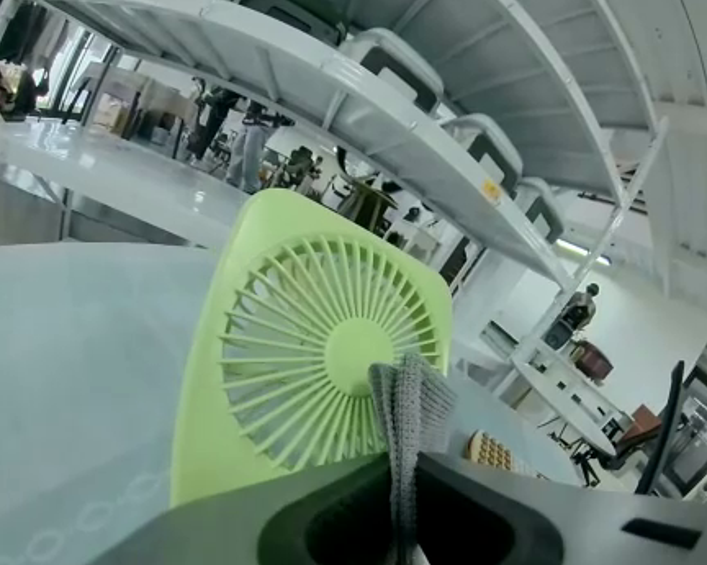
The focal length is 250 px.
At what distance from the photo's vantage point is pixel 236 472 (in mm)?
72

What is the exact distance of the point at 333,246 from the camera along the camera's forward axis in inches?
4.76

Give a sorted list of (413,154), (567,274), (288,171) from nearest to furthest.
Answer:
1. (413,154)
2. (567,274)
3. (288,171)

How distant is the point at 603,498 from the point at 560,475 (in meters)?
0.36

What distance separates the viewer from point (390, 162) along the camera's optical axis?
0.94 metres

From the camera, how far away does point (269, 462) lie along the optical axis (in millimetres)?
78

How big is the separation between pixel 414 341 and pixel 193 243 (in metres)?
0.52

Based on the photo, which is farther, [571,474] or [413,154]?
[413,154]

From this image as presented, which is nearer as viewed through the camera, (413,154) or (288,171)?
(413,154)

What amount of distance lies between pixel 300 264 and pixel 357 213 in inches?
100.11

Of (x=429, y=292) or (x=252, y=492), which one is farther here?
(x=429, y=292)

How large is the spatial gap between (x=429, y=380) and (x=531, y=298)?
5251mm

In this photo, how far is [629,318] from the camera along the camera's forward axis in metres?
2.65

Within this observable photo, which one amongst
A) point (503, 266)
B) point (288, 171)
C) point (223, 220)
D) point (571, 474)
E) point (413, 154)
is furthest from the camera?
point (288, 171)

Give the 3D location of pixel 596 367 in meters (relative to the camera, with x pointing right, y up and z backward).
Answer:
(1.850, -0.572, -1.258)

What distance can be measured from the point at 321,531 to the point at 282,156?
18.836ft

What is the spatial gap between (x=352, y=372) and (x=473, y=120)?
85.5cm

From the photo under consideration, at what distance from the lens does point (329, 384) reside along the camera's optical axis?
0.10m

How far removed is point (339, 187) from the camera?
5276mm

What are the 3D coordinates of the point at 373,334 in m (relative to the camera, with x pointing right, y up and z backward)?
(0.009, -0.025, -0.116)

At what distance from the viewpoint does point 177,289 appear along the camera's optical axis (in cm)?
22.8

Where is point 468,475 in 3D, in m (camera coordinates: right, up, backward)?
(0.038, -0.066, -0.062)

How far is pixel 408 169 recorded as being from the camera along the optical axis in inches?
33.90
